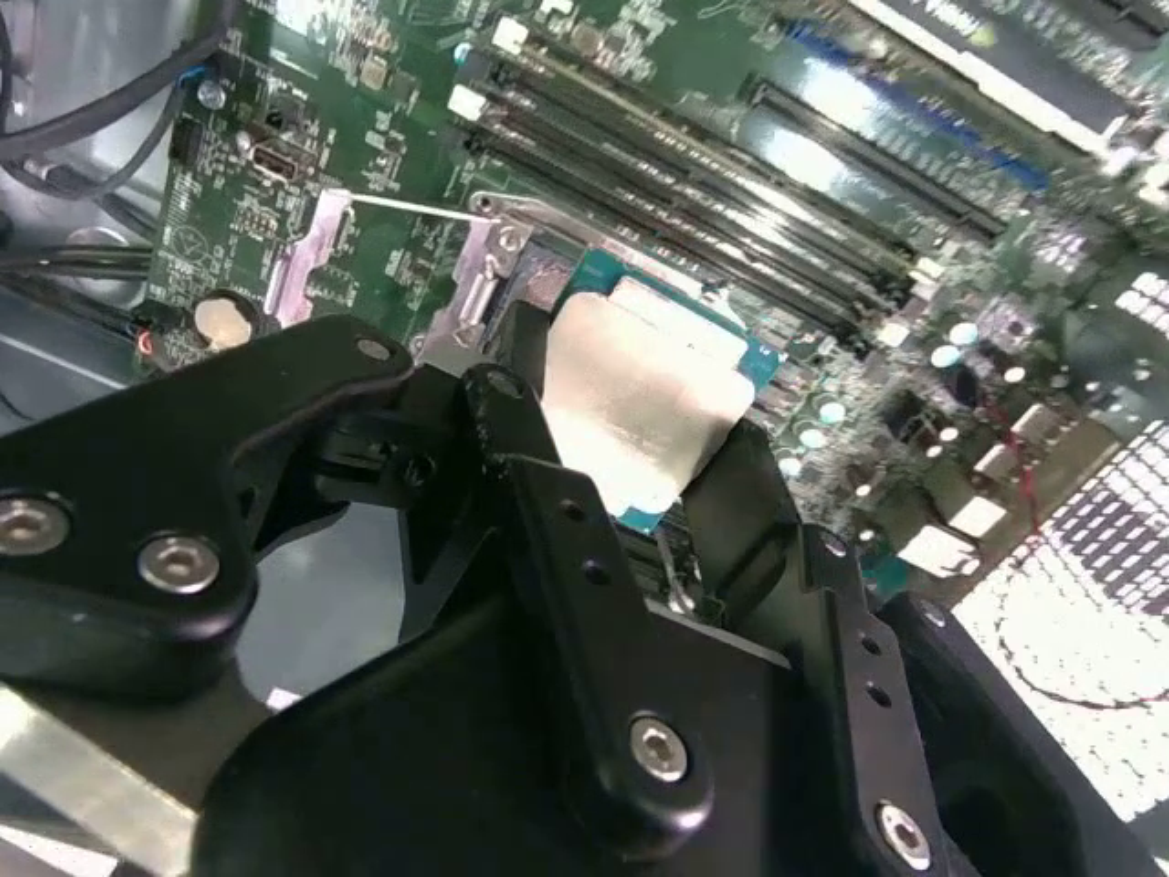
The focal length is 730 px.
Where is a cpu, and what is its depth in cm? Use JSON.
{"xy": [631, 401], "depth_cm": 14.0}
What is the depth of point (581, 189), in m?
0.227
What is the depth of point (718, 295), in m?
0.244
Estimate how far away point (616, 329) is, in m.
0.136
